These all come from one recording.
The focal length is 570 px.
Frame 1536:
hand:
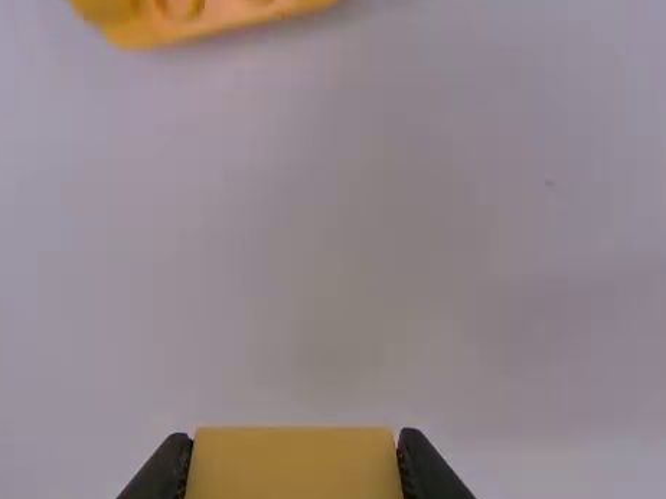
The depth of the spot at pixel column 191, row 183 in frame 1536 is 14cm.
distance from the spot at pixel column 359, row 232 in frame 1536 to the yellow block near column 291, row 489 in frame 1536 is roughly 7cm
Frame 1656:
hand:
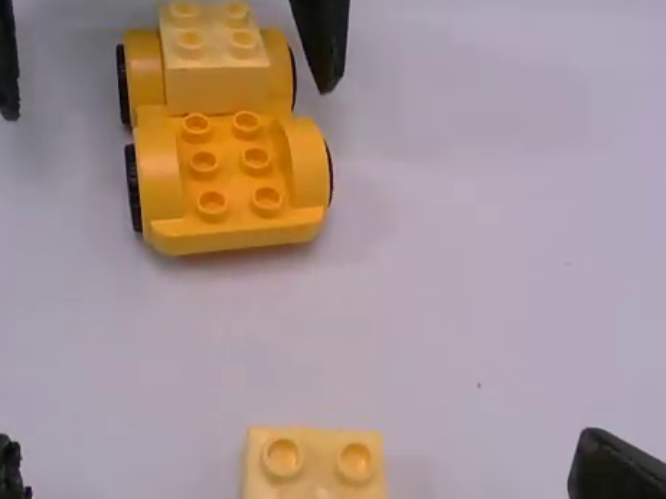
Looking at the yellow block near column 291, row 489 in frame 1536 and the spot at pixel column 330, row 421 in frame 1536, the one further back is the spot at pixel column 330, row 421 in frame 1536.
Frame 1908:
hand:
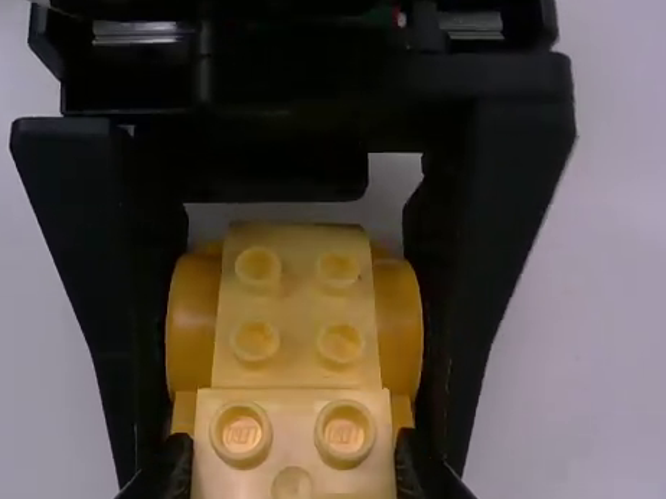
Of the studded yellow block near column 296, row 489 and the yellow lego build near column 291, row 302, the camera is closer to the studded yellow block.
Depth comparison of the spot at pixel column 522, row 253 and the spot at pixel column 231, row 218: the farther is the spot at pixel column 231, row 218.
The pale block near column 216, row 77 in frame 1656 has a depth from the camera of 17cm.
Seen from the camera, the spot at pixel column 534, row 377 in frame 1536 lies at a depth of 15cm.
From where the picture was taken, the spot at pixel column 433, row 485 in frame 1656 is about 15cm away.
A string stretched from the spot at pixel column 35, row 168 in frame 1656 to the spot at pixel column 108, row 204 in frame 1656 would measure 3cm.
